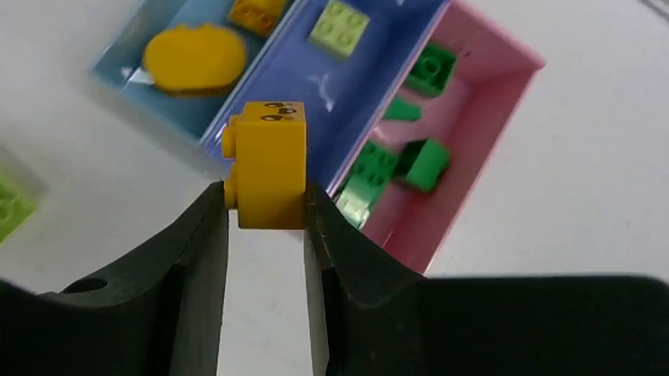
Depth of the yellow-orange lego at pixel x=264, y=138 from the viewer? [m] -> approximately 0.137m
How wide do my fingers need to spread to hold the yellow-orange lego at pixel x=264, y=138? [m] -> approximately 0.021m
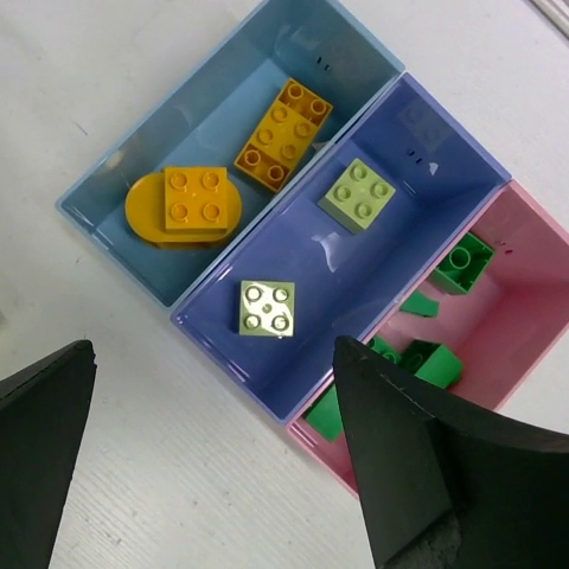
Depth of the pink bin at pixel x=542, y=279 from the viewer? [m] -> approximately 0.264m
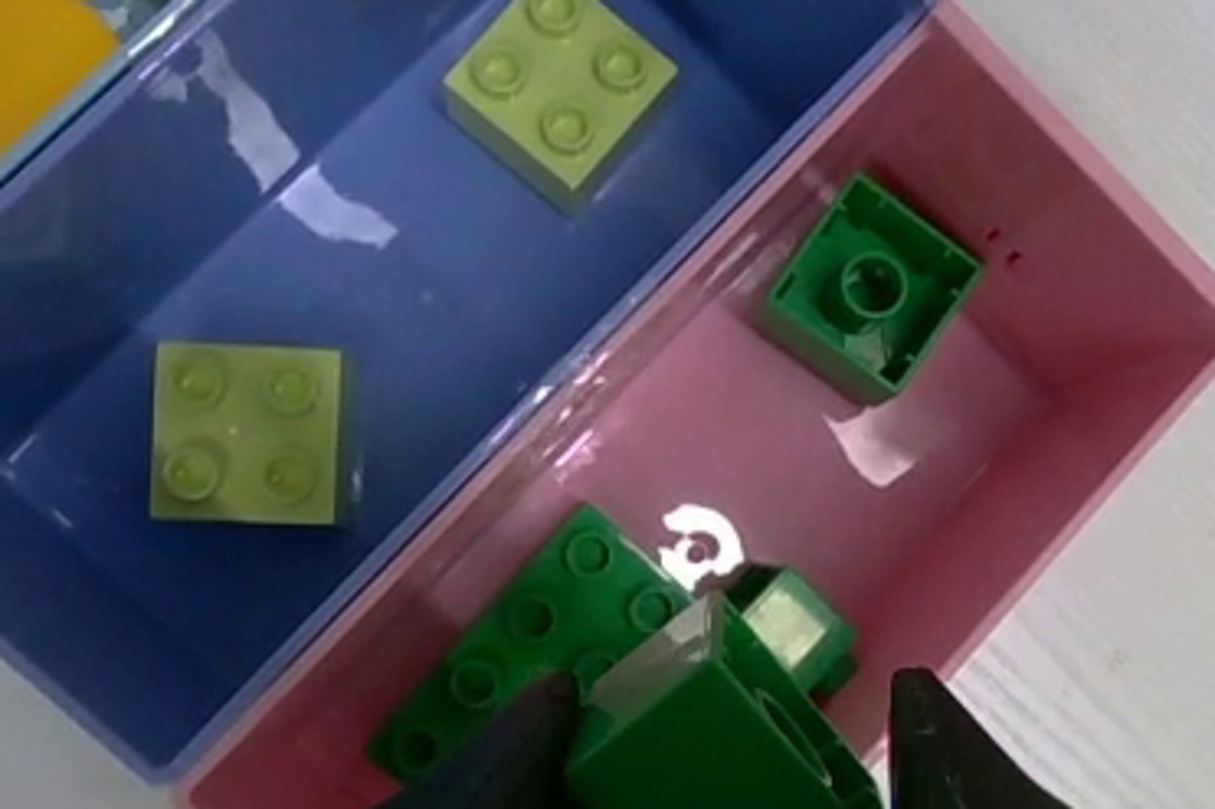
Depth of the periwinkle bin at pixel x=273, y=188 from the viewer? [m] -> approximately 0.247m
